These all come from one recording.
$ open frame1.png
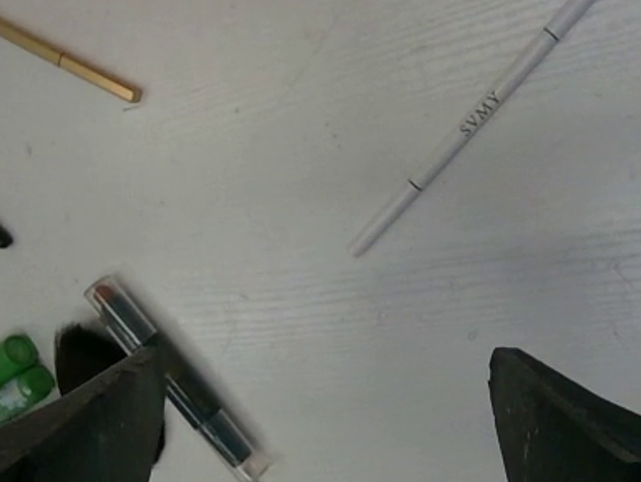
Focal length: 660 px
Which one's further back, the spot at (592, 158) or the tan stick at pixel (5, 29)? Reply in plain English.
Checking the spot at (592, 158) against the tan stick at pixel (5, 29), the farther from the camera turns out to be the tan stick at pixel (5, 29).
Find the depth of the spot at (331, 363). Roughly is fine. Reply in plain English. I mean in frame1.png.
In camera coordinates, the spot at (331, 363) has a depth of 293 mm.
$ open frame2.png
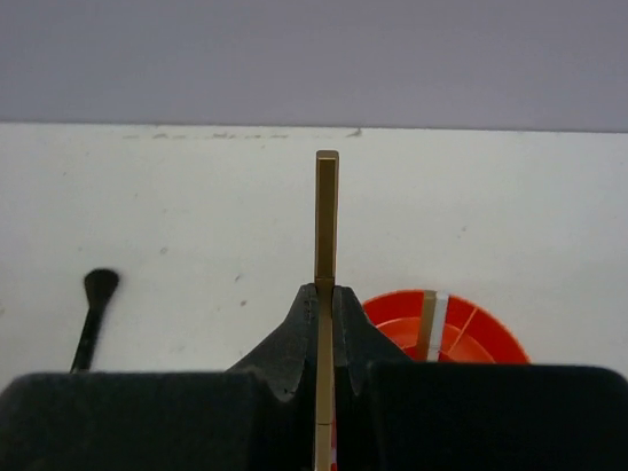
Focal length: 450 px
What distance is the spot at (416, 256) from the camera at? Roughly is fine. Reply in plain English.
The depth of the spot at (416, 256) is 417 mm.
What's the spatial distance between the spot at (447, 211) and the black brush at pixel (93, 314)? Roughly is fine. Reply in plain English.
Taking depth into account, the spot at (447, 211) and the black brush at pixel (93, 314) are 355 mm apart.
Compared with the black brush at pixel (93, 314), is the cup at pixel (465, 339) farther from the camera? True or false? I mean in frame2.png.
False.
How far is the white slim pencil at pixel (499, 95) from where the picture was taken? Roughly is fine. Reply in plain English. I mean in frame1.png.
The range from the camera to the white slim pencil at pixel (499, 95) is 243 mm.
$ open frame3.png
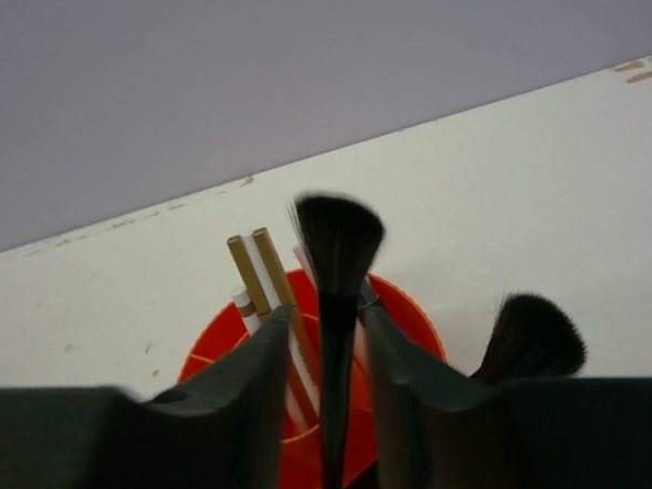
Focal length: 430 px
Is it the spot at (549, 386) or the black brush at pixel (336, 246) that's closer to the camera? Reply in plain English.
Of the spot at (549, 386) and the black brush at pixel (336, 246), the camera is closer to the spot at (549, 386).
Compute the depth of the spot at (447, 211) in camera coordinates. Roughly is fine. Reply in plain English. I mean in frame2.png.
The spot at (447, 211) appears at a camera distance of 430 mm.
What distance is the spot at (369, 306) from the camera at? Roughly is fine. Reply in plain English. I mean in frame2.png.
The spot at (369, 306) appears at a camera distance of 309 mm.
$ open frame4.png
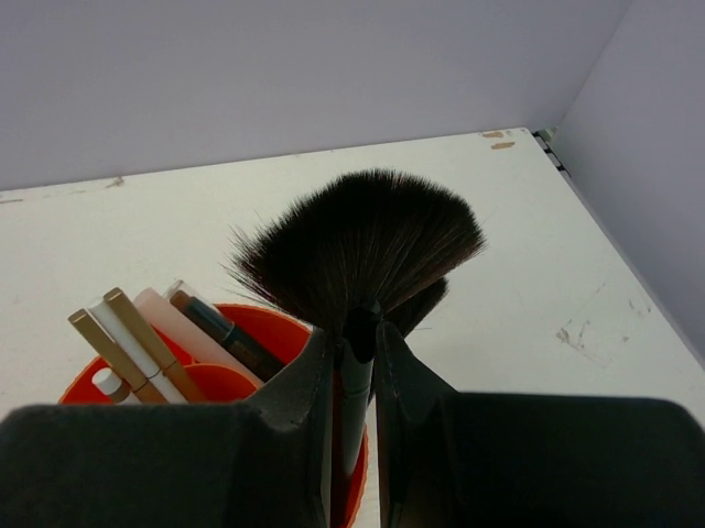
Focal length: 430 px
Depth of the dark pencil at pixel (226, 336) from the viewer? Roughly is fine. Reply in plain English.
In camera coordinates, the dark pencil at pixel (226, 336) has a depth of 199 mm.
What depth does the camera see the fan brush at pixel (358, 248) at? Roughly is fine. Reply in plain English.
The fan brush at pixel (358, 248) lies at roughly 126 mm from the camera.
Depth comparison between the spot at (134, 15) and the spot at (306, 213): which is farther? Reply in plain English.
As for the spot at (134, 15) and the spot at (306, 213), the farther away is the spot at (134, 15).
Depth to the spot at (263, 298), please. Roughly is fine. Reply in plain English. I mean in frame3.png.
The spot at (263, 298) has a depth from the camera of 201 mm.
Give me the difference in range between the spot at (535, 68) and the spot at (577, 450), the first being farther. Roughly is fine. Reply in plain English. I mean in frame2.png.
Compared with the spot at (577, 450), the spot at (535, 68) is farther from the lens by 347 mm.
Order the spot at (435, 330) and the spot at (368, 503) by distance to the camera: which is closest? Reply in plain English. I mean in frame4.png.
Of the spot at (435, 330) and the spot at (368, 503), the camera is closer to the spot at (368, 503).
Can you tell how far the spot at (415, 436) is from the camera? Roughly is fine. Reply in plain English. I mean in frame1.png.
From where the picture was taken, the spot at (415, 436) is about 288 mm away.
